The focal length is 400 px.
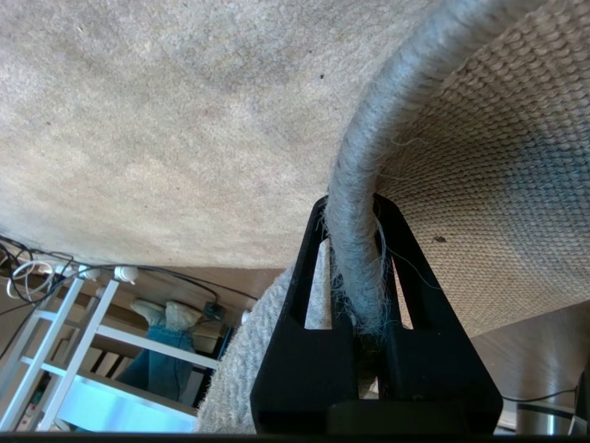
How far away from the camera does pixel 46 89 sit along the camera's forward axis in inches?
13.55

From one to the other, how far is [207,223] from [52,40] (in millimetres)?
282

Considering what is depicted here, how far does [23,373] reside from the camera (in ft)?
4.293

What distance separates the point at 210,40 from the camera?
0.778ft

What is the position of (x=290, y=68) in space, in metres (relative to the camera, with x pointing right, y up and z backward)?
(-0.002, 0.090, -0.237)

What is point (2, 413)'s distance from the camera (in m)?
1.279

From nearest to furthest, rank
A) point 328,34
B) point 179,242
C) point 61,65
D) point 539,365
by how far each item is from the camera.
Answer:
point 328,34 < point 61,65 < point 179,242 < point 539,365

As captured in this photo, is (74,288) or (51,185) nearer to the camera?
(51,185)

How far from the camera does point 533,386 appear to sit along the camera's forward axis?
96.0 cm

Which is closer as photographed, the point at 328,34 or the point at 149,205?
the point at 328,34

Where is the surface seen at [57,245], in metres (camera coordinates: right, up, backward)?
(-0.581, -0.060, -1.012)

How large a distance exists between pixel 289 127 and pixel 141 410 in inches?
45.88

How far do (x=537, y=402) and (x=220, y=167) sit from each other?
1.289 m

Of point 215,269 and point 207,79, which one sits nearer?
point 207,79

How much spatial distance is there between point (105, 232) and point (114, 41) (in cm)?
54.5

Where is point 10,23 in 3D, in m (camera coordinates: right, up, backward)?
(-0.191, 0.133, -0.280)

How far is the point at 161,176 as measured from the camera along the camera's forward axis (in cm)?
43.6

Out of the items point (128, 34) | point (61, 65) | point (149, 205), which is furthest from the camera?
point (149, 205)

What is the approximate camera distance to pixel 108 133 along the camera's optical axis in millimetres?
385

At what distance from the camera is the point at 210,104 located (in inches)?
11.61

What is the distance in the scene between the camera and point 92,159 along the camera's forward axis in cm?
45.0

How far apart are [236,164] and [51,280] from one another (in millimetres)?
1196

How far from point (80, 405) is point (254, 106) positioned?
1382 mm
